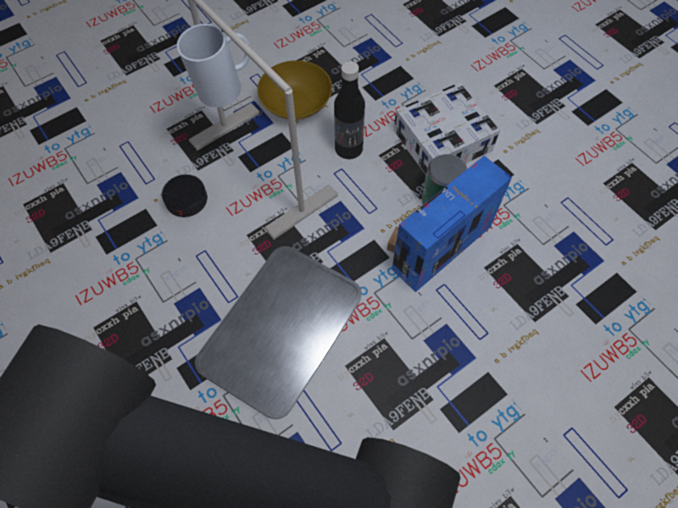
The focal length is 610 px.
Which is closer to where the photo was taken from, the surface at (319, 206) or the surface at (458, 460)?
The surface at (458, 460), I think.
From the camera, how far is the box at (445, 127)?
About 1.2 metres from the camera.
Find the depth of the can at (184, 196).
1.2 metres, roughly.
